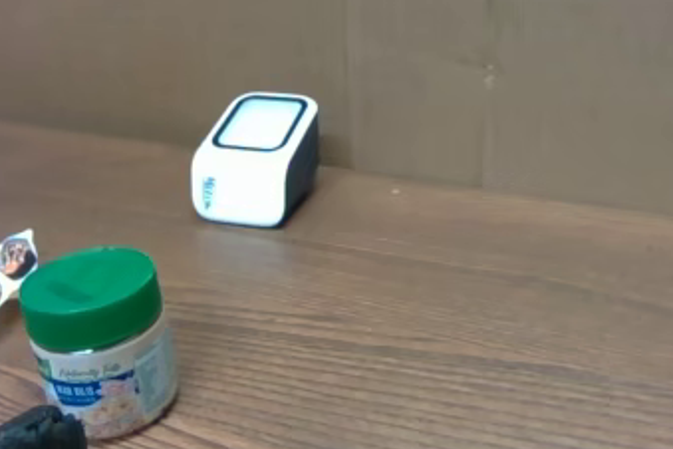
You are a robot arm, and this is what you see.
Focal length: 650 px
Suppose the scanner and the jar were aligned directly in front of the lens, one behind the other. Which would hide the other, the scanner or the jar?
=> the jar
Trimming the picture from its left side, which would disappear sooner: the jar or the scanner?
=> the jar
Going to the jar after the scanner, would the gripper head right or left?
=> left
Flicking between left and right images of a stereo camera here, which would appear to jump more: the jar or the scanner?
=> the jar
